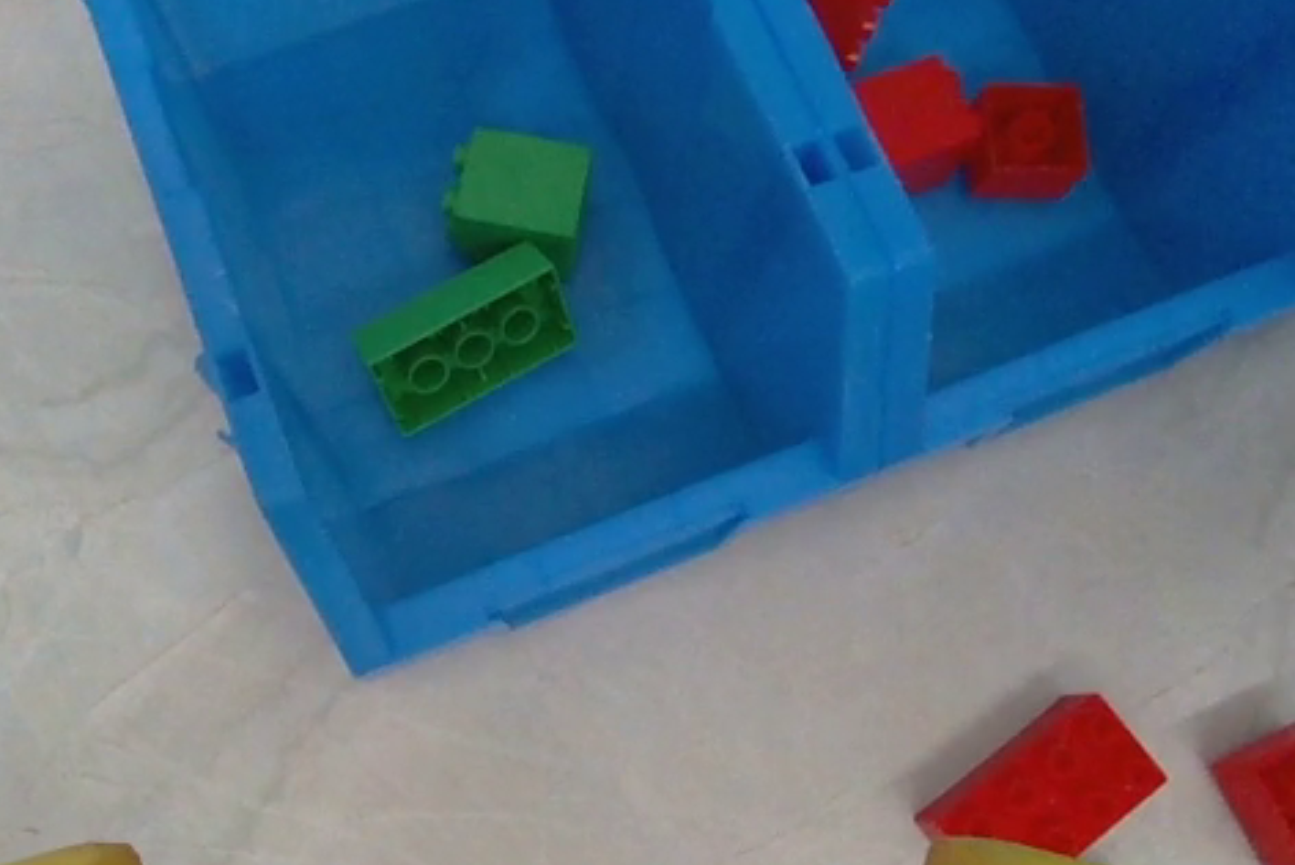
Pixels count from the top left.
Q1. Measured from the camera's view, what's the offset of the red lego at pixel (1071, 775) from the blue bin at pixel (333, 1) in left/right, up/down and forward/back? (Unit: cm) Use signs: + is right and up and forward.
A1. [22.3, -25.0, -6.0]

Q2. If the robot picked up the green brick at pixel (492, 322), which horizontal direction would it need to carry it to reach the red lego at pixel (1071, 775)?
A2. right

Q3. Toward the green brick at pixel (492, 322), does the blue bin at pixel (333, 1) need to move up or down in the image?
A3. down

